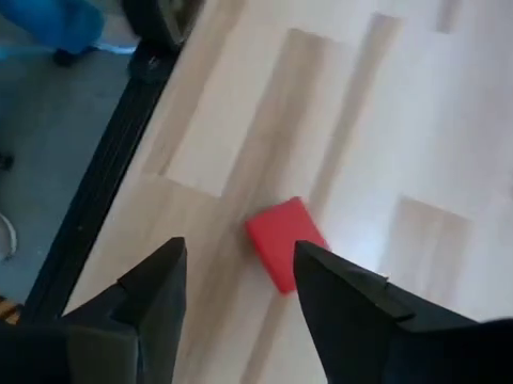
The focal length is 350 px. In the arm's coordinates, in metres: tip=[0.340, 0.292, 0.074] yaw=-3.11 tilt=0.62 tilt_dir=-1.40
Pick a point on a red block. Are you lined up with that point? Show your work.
Red block: pixel (281, 225)
Going straight down, the gripper lands at: (242, 264)
Error right in the picture ≈ 0.019 m
Error up in the picture ≈ 0.017 m
Picture right, in the arm's axes = (cos(yaw), sin(yaw)) = (cos(-3.11), sin(-3.11)) = (-1.000, -0.032)
Picture up, in the arm's axes = (-sin(yaw), cos(yaw)) = (0.032, -1.000)
Move = error right × picture right + error up × picture up = 0.019 × (-1.000, -0.032) + 0.017 × (0.032, -1.000) = (-0.018, -0.018) m
New position = tip + move = (0.340, 0.292) + (-0.018, -0.018) = (0.322, 0.274) m
Length of the move = √((-0.018)² + (-0.018)²) = 0.025 m
Lined up (within 0.02 m)? 0.025 ≥ 0.02, so no
